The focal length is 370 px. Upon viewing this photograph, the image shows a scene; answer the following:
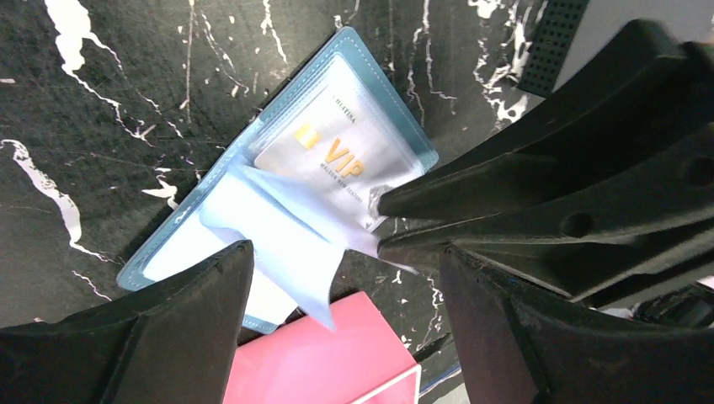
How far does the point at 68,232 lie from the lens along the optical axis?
152mm

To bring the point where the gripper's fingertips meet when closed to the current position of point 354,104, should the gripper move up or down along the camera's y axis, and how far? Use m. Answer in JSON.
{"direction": "up", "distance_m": 0.068}

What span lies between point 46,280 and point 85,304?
2.1 cm

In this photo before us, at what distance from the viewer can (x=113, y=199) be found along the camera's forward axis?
0.154 metres

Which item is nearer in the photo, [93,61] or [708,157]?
[708,157]

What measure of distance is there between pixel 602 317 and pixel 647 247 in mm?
59

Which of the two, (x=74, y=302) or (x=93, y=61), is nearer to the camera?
(x=93, y=61)

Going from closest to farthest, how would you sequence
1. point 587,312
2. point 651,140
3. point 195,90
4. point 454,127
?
point 587,312, point 651,140, point 195,90, point 454,127

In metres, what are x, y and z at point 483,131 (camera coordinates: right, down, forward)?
(0.091, -0.050, 0.247)

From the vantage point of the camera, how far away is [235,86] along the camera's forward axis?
0.507 feet

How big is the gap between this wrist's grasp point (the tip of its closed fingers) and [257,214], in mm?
51

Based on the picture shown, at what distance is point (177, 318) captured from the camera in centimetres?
8.5

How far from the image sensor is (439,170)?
0.532ft

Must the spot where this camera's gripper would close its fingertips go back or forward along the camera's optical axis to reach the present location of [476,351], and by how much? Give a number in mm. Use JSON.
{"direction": "back", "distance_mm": 44}

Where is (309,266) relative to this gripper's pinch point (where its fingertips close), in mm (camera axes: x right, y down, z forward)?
(-18, 13, 34)

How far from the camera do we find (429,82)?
0.668ft

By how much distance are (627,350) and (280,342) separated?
219 mm

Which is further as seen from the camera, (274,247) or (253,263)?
(274,247)

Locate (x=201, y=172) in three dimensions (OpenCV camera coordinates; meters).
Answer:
(-0.068, -0.015, 0.167)

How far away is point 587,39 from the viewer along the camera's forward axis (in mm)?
208

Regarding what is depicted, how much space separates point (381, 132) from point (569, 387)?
0.154 meters

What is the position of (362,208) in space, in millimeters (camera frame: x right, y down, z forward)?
(7, 2, 219)

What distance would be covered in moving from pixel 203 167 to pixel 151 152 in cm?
2.2

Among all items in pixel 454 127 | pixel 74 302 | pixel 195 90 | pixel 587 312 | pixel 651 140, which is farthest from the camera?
pixel 454 127

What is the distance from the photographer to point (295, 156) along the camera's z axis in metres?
0.182

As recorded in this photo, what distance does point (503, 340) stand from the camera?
0.285 feet

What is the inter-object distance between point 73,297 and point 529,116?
0.711ft
